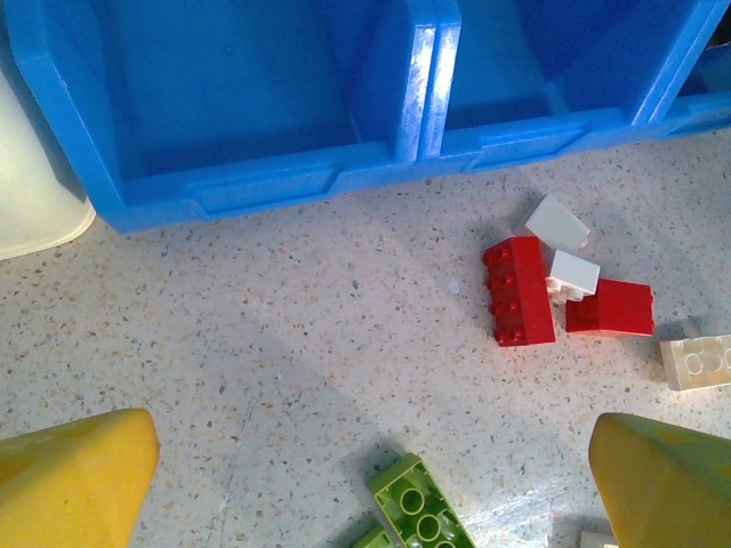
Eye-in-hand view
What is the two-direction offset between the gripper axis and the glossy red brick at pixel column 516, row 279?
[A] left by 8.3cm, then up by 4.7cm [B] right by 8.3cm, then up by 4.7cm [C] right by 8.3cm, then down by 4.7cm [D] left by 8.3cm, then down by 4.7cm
[C] right by 8.3cm, then down by 4.7cm
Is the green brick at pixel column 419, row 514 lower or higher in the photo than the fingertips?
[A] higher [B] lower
[B] lower
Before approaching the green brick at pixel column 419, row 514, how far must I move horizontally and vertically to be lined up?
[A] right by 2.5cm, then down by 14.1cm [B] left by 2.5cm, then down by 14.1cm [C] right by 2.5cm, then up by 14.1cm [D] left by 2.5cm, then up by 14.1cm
[A] right by 2.5cm, then down by 14.1cm
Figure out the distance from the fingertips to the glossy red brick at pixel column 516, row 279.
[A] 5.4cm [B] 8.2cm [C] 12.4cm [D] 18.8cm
[D] 18.8cm
